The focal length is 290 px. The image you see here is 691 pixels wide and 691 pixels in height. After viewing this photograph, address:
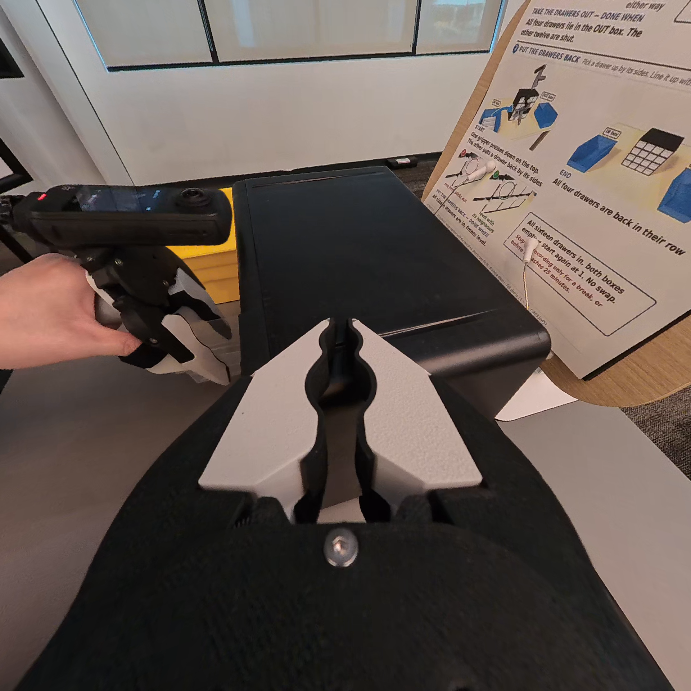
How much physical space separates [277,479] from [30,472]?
0.43m

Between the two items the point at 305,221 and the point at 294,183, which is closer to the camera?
the point at 305,221

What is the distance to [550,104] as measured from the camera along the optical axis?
249mm

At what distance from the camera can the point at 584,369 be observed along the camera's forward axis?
0.719ft

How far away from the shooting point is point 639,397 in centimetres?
19.6

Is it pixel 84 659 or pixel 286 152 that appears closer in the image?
pixel 84 659

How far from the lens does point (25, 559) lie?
26.7 cm

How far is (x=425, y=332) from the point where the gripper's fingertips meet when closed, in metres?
0.04

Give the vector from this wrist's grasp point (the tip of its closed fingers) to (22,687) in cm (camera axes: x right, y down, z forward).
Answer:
(-4.3, 6.0, -11.3)

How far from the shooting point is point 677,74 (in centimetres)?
18.0

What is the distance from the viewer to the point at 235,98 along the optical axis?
2.20 meters

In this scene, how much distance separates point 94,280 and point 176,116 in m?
2.82

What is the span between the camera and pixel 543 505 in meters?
0.06

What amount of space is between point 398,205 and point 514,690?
26.9 centimetres

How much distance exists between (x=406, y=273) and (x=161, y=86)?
2.91 meters

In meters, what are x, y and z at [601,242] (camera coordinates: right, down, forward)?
(0.190, -0.077, 0.215)

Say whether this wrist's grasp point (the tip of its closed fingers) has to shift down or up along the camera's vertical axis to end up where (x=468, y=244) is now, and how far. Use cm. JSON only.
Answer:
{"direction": "up", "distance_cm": 9.8}

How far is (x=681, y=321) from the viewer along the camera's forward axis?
17.8 cm

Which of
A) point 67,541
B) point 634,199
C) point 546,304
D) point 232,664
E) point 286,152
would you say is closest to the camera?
point 232,664

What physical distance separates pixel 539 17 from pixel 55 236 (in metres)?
0.42

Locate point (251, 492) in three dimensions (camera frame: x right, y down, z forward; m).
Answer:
(-0.021, 0.032, 0.063)

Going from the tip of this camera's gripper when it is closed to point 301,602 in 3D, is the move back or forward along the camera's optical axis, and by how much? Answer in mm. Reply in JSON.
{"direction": "back", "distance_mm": 109}

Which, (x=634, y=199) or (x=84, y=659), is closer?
(x=84, y=659)

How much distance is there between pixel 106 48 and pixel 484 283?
9.916 feet

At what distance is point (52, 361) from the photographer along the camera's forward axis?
21.9 centimetres

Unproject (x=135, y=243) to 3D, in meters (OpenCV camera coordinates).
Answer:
(-0.140, -0.068, 0.193)

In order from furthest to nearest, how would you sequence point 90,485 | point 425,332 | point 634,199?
point 90,485 > point 634,199 > point 425,332
